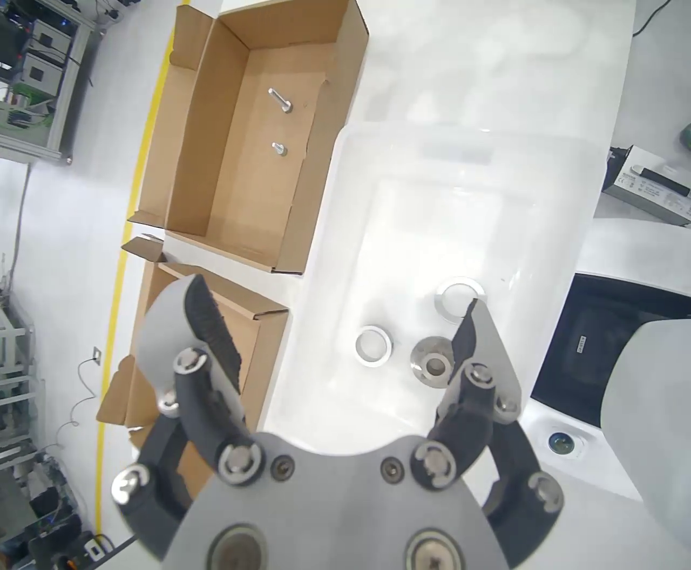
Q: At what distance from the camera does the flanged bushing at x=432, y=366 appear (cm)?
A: 27.0cm from the camera.
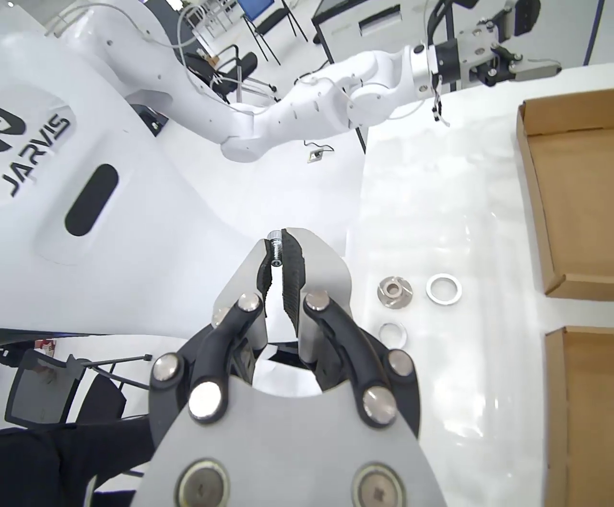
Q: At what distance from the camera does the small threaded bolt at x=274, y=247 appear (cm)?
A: 12.7cm from the camera.
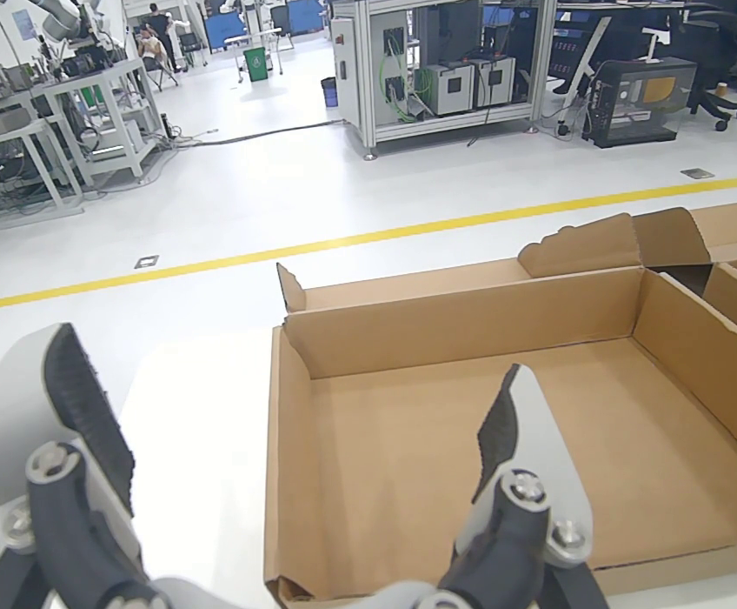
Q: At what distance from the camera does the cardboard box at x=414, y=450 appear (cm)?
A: 31.7cm from the camera.
